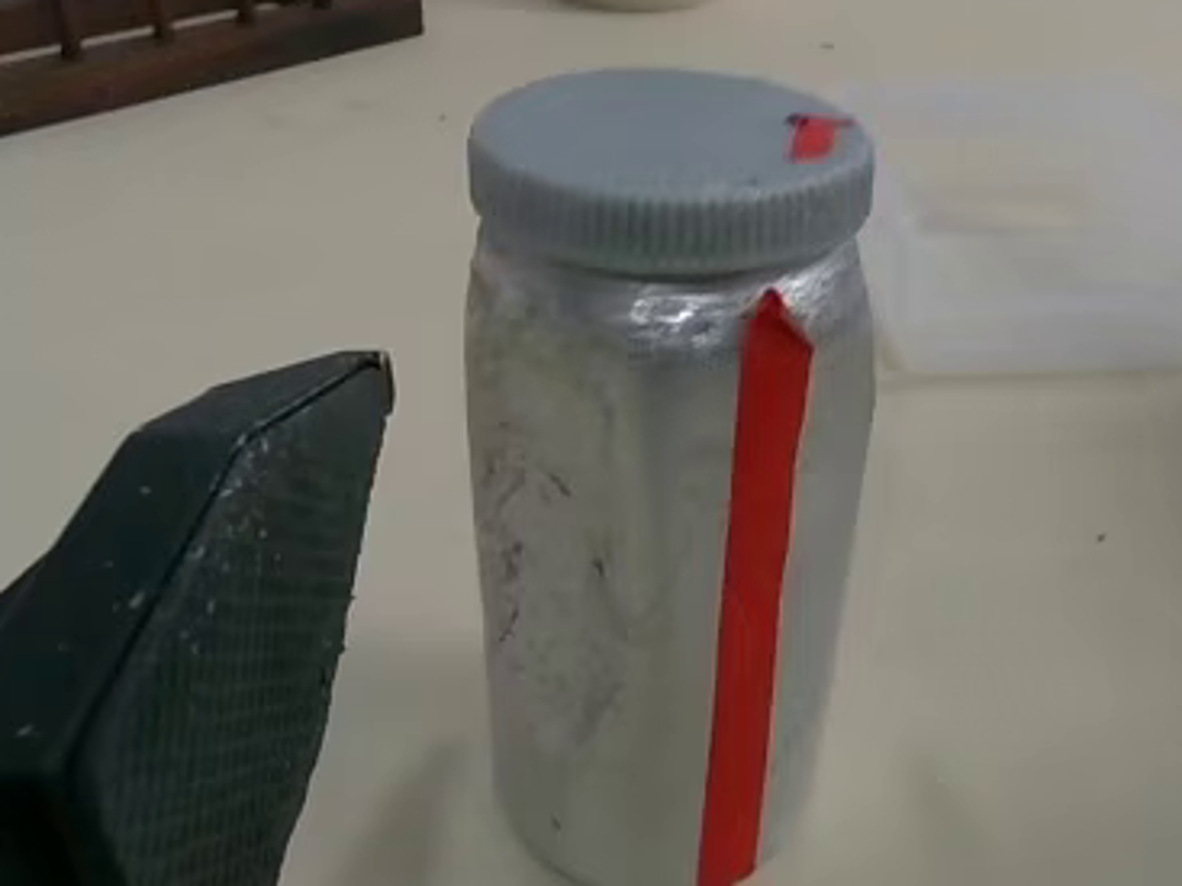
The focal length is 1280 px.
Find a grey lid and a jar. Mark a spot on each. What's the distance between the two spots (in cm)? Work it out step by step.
Grey lid: at (665, 169), depth: about 13.4 cm
Jar: at (665, 517), depth: about 14.1 cm
Gap in the image plane: about 3.8 cm
Depth gap = 14.1 - 13.4 = 0.7 cm
Straight-line distance = sqrt(gap in the image plane^2 + depth gap^2) = sqrt(3.8^2 + 0.7^2) = 3.9 cm
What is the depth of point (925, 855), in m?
0.18
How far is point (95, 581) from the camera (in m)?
0.07
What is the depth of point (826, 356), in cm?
14.0
